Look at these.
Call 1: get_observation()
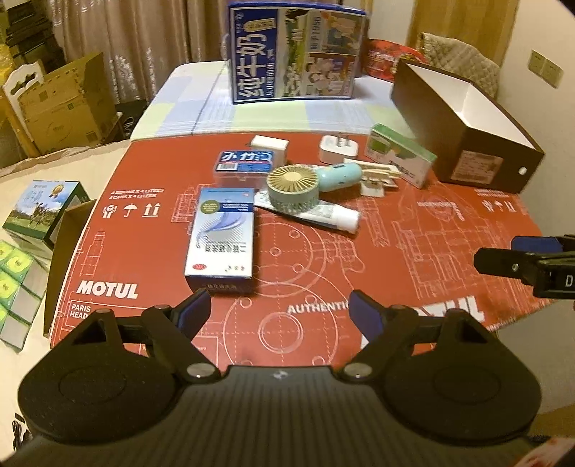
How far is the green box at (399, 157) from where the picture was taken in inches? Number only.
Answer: 15.1
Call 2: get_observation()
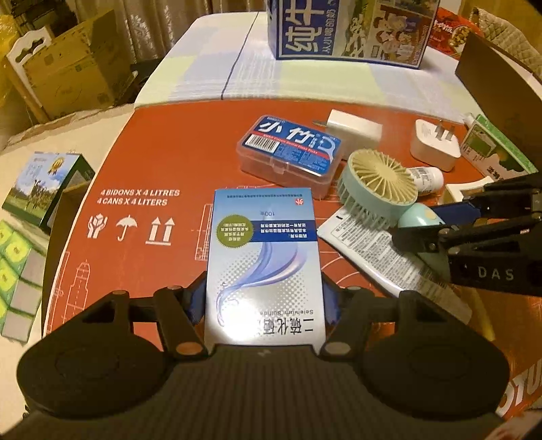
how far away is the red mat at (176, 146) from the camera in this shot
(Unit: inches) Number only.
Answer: 10.0
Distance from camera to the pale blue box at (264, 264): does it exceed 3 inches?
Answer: yep
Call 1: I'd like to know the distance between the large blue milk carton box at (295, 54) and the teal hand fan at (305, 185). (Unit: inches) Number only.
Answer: 13.2
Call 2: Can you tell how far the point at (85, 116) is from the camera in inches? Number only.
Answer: 30.2
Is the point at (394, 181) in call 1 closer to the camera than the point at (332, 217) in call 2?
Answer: nope
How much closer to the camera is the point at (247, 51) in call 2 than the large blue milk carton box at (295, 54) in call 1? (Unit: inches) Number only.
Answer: 3.7
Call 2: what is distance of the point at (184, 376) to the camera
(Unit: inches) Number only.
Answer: 1.9
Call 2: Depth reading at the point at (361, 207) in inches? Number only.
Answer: 6.9
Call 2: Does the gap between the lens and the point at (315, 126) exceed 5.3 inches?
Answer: yep
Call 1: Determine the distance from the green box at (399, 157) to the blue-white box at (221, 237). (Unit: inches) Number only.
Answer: 11.8
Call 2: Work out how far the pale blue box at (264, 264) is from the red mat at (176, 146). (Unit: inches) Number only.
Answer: 7.2
